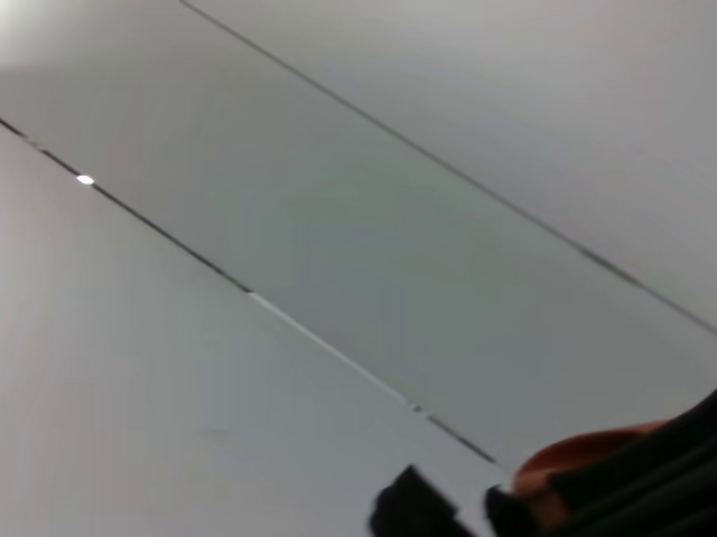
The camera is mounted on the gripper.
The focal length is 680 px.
**At what distance from the camera does the spot at column 608, row 215 appear in cm? Tell me briefly.**
About 48.8cm from the camera.

**Distance of the spot at column 397, row 391 from the lens in cm? Answer in a sentence.**
I'd say 84.5cm.

**Nearer to camera: the spot at column 94, row 299, or the spot at column 388, row 69? Tell me briefly.**
the spot at column 388, row 69

**Find which of the spot at column 376, row 335 and the spot at column 501, row 263 lies farther from the camera. Answer in a sentence.**
That's the spot at column 376, row 335.

**Does the spot at column 603, row 184 sit beyond the 20cm mark from the camera?**
yep

**If you measured straight from the spot at column 603, row 184 to the spot at column 608, row 215 with a ruler, what would you get in cm? Answer in a sentence.**
It's about 2.7cm.

